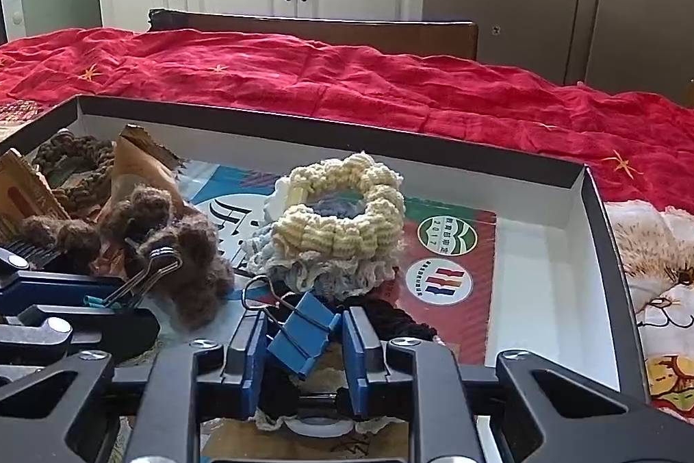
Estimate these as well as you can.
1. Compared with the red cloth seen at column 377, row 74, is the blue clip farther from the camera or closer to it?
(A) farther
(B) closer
B
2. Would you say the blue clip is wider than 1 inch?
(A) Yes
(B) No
B
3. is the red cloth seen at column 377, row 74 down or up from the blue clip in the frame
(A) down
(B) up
B
